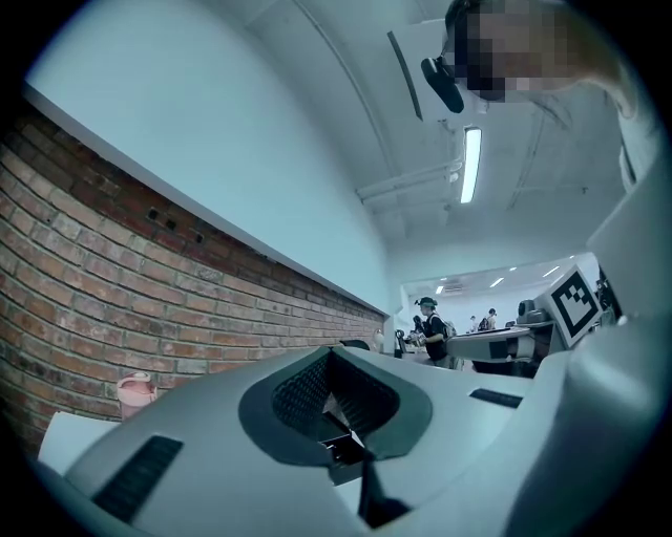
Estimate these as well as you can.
What is the direct line distance between the spot at (439, 211) and the spot at (347, 201) (centimetres)? Digits only.
Answer: 214
What is the direct line distance between the spot at (385, 251) and the spot at (340, 277) (centimetres)? Digits only.
Answer: 228
What is the direct line distance between the spot at (392, 131) and the spot at (187, 291) (centimetres)? Digits only.
Answer: 250
What's the z-distance of the spot at (385, 251) from the camera (centimetres)? Digits only.
Answer: 321
Which one's further back, the spot at (392, 131) or the spot at (439, 211)?
Answer: spot at (439, 211)
Say the depth of the spot at (187, 291). In centimetres, please. Digits only.
Answer: 44
